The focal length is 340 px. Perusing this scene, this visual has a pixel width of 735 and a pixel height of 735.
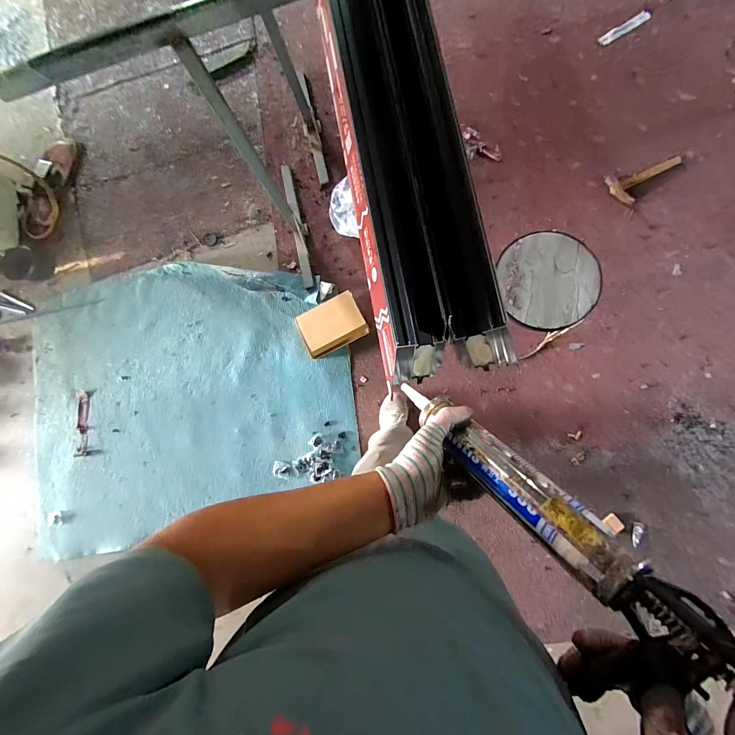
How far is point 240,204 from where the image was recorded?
5.407 ft

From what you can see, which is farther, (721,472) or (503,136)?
(503,136)

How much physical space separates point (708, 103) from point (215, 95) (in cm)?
207.2

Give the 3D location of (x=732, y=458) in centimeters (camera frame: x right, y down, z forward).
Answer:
(137.7, 34.3, 129.2)

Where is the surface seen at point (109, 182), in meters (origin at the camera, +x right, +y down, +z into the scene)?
(-1.357, -0.974, 1.802)

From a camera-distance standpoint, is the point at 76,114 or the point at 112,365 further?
the point at 76,114

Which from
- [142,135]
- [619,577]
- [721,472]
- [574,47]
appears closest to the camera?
[619,577]

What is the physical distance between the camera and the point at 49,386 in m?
1.688

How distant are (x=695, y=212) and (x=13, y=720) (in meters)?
2.115

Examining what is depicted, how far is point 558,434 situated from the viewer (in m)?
1.356

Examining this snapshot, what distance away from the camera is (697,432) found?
4.301 ft

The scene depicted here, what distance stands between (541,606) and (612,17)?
252.8 cm

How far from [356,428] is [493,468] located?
1.121m

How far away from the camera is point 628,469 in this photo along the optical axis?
4.287 feet

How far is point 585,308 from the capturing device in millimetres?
956

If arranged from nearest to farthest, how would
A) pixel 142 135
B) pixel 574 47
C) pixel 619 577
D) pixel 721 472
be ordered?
pixel 619 577 → pixel 721 472 → pixel 574 47 → pixel 142 135

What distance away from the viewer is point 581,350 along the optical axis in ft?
4.506

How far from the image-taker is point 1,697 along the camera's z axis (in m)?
0.141

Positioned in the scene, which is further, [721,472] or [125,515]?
[125,515]

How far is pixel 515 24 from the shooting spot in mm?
1630

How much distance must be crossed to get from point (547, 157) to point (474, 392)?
118.1cm

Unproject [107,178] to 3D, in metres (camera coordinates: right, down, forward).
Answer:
(-1.356, -0.988, 1.789)

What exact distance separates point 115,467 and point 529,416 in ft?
6.069
